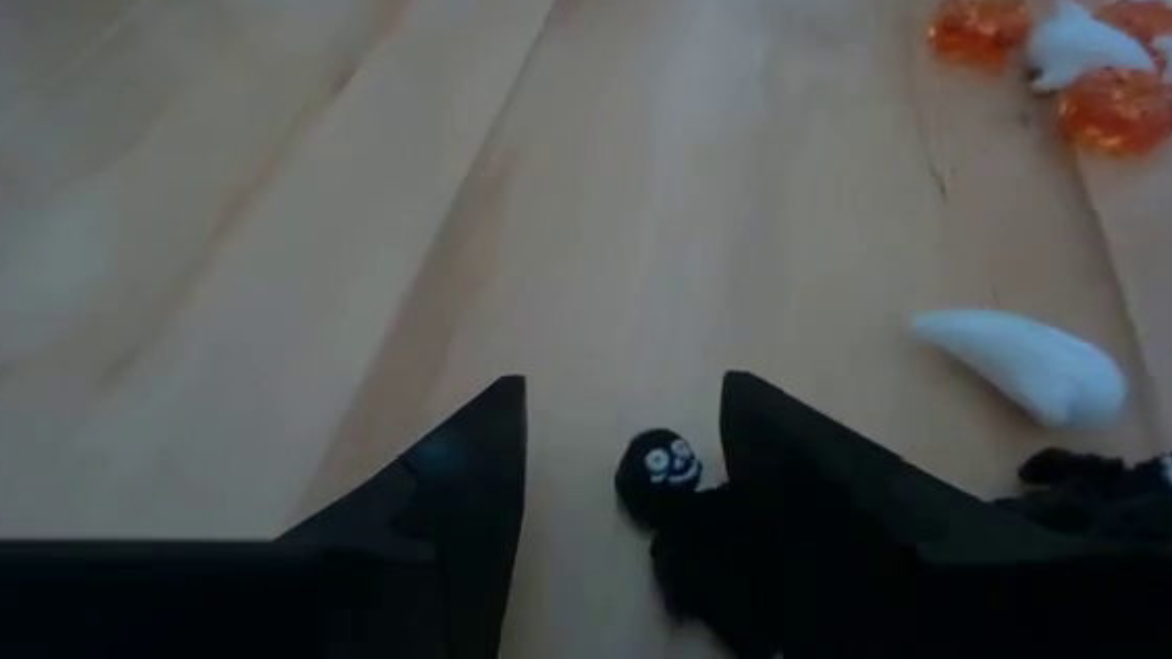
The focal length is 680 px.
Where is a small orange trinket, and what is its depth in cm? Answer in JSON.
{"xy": [1121, 109], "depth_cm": 15.4}
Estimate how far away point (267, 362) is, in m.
0.130
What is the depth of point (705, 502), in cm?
10.1
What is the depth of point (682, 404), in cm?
12.0
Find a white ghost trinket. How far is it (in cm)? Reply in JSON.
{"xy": [1056, 375], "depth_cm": 11.1}
